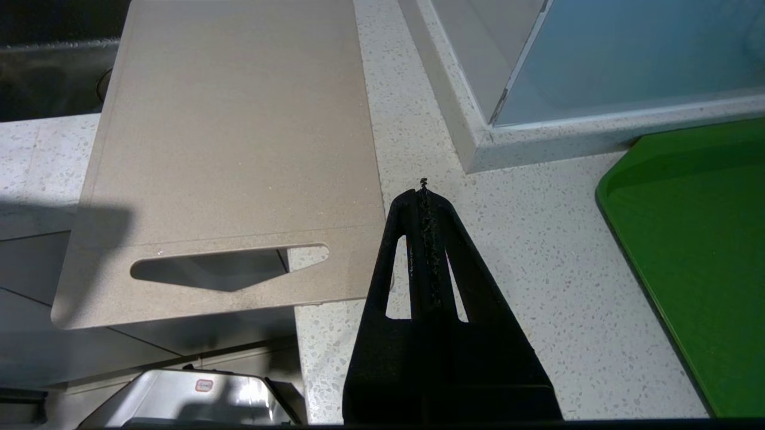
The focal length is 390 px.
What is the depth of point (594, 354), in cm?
28.3
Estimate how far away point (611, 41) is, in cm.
26.9
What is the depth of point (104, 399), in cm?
100.4
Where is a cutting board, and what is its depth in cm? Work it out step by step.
Position in the image: (232, 168)
Edge pixels: (89, 164), (376, 164)
Size in pixels = 376 - 89 = 287 px
True size: about 25.1 cm
Distance = focal length * true size / size in pixels = 390 * 25.1 / 287 = 34.1 cm
